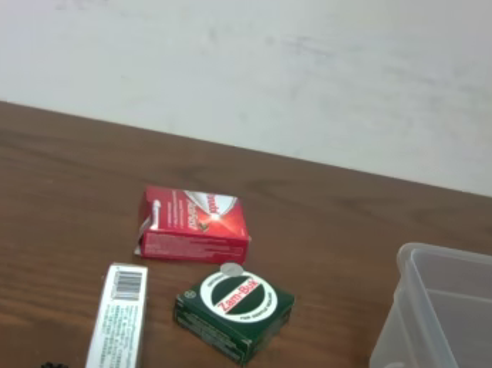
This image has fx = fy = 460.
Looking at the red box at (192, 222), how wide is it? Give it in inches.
3.4 in
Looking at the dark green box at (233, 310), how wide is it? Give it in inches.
2.5 in
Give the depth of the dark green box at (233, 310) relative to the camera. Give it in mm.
319 mm
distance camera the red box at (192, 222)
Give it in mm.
385 mm
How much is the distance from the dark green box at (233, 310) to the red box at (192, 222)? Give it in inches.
3.9 in
